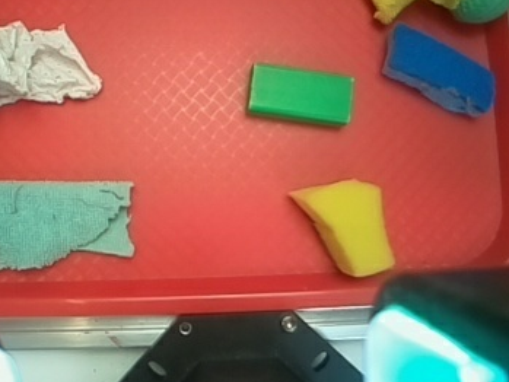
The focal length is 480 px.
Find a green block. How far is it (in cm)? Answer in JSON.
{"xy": [302, 94], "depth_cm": 28.3}
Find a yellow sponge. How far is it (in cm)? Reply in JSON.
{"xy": [347, 229], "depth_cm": 26.5}
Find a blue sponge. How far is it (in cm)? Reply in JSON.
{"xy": [441, 72], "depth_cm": 27.8}
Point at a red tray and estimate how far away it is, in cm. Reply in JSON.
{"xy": [178, 260], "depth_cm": 28.8}
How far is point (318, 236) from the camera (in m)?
0.289
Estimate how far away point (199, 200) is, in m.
0.292
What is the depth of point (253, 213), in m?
0.292
